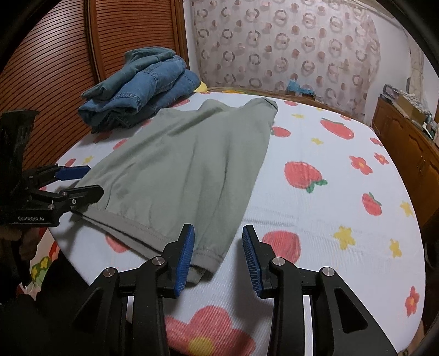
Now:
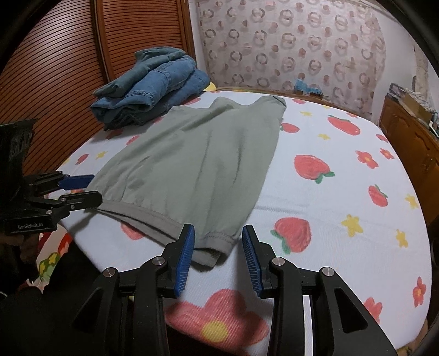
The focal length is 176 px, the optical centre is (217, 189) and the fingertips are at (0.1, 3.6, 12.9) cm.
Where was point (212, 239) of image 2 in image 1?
[196, 256]
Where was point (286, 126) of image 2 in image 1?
[277, 130]
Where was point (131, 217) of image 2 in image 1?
[115, 228]
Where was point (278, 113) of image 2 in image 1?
[269, 116]
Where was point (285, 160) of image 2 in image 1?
[275, 167]
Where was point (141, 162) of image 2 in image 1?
[127, 169]
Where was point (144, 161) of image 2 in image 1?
[129, 168]
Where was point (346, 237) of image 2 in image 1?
[338, 250]
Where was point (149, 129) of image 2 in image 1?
[137, 133]
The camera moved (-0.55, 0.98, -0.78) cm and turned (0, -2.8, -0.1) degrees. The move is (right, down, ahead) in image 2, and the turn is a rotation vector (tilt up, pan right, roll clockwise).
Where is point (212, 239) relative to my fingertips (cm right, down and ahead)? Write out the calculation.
In image 1: (196, 256)
Lens distortion: too large to triangulate
Depth ~ 12.6 cm
Right of the camera = (x - centre x) * depth / focal length = (212 - 217) * 12.6 / 176 = -0.4 cm
Down from the camera = (y - centre y) * depth / focal length = (239 - 189) * 12.6 / 176 = 3.6 cm
From the fingertips = (right, down, depth) - fingertips = (-0.4, 3.6, 12.6) - (0.1, 3.6, 12.9) = (-0.5, 0.0, -0.3) cm
Between the fingers? yes
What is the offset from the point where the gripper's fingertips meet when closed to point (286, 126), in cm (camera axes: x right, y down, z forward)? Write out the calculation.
In image 1: (277, 130)
Lens distortion: too large to triangulate
Depth ~ 24.8 cm
Right of the camera ~ 10.9 cm
Down from the camera ~ -10.0 cm
From the fingertips = (right, down, depth) - fingertips = (10.9, -10.0, 24.8) - (0.1, 3.6, 12.9) = (10.8, -13.6, 11.9) cm
Between the fingers? no
